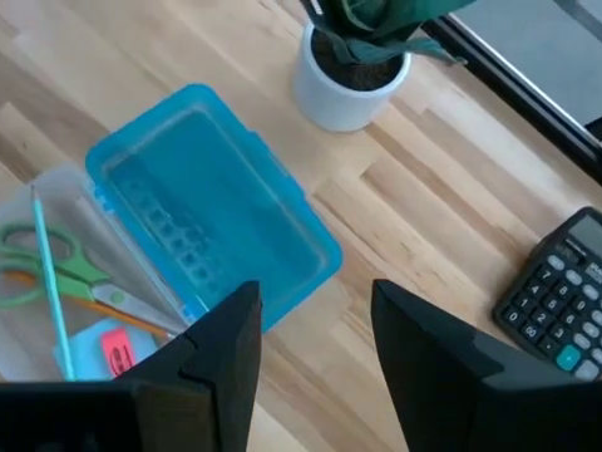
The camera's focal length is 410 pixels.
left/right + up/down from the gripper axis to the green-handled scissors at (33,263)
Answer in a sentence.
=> The in-plane displacement from the gripper axis to the green-handled scissors at (33,263) amounts to 23.4 centimetres left and 9.9 centimetres down.
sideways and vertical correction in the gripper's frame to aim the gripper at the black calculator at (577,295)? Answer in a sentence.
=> In the gripper's frame, pointing the fingers straight at the black calculator at (577,295) calls for a shift of 27.5 centimetres right and 14.3 centimetres down.
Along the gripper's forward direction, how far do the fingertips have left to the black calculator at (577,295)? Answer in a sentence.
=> The axial distance from the jaws to the black calculator at (577,295) is 24.9 centimetres.
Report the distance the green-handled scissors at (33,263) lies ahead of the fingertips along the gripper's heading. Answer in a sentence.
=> The approach depth from the fingertips to the green-handled scissors at (33,263) is about 22.8 centimetres.
